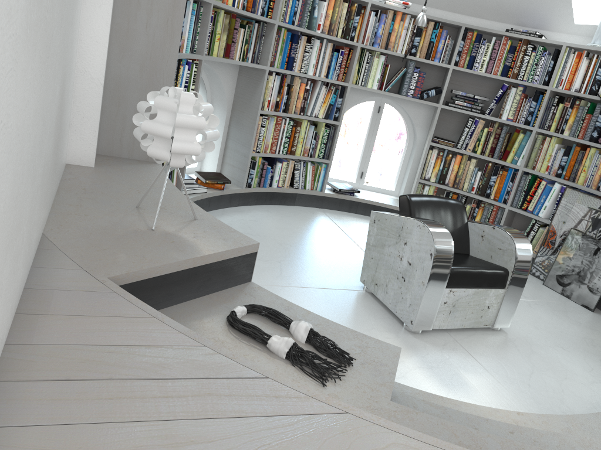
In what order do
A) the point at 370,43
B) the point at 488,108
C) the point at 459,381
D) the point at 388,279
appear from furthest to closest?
the point at 488,108, the point at 370,43, the point at 388,279, the point at 459,381

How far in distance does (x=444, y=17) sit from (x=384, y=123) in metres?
27.2

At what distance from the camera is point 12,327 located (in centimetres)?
121

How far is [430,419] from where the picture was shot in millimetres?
1522

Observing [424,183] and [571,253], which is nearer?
[571,253]

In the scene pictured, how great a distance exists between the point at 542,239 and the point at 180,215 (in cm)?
381

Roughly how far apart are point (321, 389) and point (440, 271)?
169 cm

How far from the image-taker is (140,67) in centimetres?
273

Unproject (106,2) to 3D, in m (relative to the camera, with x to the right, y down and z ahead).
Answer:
(-0.87, -0.93, 2.35)

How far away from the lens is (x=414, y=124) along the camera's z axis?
5542mm

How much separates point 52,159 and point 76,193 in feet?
1.32

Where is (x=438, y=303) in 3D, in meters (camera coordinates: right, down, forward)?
(0.83, 0.56, 3.12)

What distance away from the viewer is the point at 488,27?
17.0 feet

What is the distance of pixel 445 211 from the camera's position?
3.63 metres

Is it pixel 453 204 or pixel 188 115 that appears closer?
pixel 188 115

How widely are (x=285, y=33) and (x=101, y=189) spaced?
2.80m

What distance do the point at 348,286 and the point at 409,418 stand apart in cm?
211

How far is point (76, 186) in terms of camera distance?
2242 millimetres

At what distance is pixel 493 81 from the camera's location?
17.1 feet

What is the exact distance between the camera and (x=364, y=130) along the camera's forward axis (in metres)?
31.8

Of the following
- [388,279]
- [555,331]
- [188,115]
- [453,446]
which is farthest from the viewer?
[555,331]

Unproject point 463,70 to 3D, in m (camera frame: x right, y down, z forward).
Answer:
(1.57, -1.34, 5.00)

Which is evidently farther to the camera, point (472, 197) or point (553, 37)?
point (472, 197)
